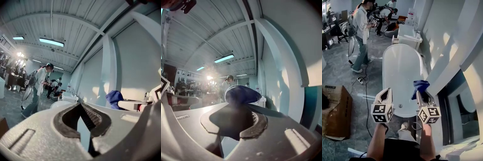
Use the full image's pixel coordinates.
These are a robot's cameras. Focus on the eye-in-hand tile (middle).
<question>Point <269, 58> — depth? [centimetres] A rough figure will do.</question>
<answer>Looks like 118cm.</answer>
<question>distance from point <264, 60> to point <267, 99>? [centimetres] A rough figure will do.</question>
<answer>Best guess: 145cm.</answer>
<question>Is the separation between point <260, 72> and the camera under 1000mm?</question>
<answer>no</answer>
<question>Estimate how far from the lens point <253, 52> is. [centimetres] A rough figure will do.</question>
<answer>Roughly 193cm from the viewpoint.</answer>
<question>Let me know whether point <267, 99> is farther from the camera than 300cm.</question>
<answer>no</answer>
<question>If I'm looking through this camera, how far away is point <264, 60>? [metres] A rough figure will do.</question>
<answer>Maybe 1.71m.</answer>
